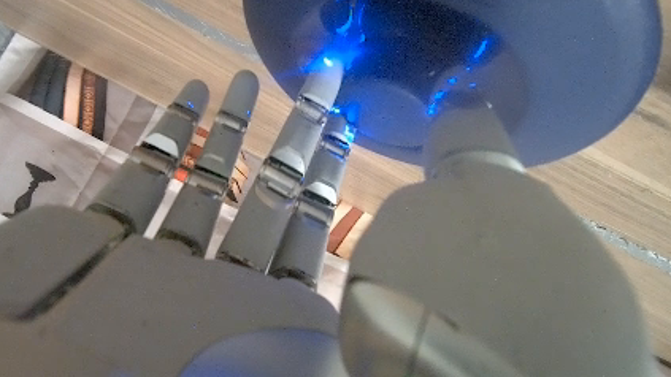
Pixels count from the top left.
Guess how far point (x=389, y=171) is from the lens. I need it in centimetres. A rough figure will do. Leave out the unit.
40

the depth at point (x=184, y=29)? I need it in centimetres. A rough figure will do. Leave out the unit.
29

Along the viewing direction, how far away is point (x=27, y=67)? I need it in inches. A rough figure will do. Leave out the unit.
18

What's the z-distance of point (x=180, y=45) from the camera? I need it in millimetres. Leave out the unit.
314

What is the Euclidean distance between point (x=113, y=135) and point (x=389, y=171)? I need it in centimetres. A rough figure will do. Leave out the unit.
40

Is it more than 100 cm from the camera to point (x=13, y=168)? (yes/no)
no

